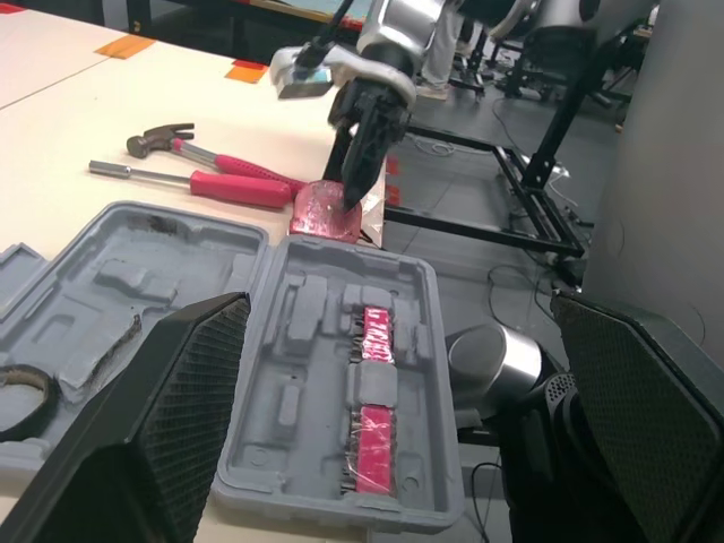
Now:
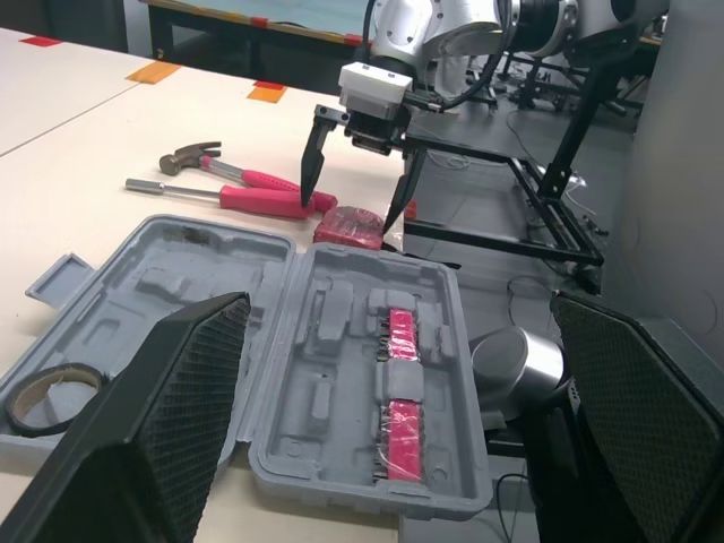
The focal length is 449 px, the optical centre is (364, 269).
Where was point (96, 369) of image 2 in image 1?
[44, 371]
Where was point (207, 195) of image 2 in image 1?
[177, 180]
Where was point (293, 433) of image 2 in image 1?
[258, 440]
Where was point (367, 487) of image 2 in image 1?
[333, 500]
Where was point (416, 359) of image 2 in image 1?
[391, 360]
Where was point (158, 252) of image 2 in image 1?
[121, 242]
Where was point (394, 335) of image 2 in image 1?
[368, 335]
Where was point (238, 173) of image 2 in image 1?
[211, 158]
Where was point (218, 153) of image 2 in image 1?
[191, 135]
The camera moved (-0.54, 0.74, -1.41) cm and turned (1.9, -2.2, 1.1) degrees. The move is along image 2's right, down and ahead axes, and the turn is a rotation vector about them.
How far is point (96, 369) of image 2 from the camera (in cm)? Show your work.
Match in image 1: (44, 371)
Lens distortion: small
With the camera's turn undone = (44, 371) rotated by (-1.9, 2.2, -1.1) degrees = (69, 390)
Disparity in x = 69 − 96 = -27 px
Pixels from centre = 69 − 364 = -295 px
Depth = (focal length × move right − pixels from centre × move ahead) / disparity = (449 × (-0.54) − (-295) × (-1.41)) / (-27) = (-242.46 − 415.95) / (-27) = -658.41 / (-27) = 24.4 cm
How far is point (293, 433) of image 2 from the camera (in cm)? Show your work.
Match in image 1: (258, 440)
Lens distortion: small
With the camera's turn undone = (258, 440) rotated by (-1.9, 2.2, -1.1) degrees = (278, 458)
Disparity in y = 458 − 433 = 25 px
Pixels from centre = 458 − 269 = 189 px
Depth = (focal length × move down − pixels from centre × move ahead) / disparity = (449 × 0.74 − 189 × (-1.41)) / 25 = (332.26 − (-266.49)) / 25 = 598.75 / 25 = 23.9 cm
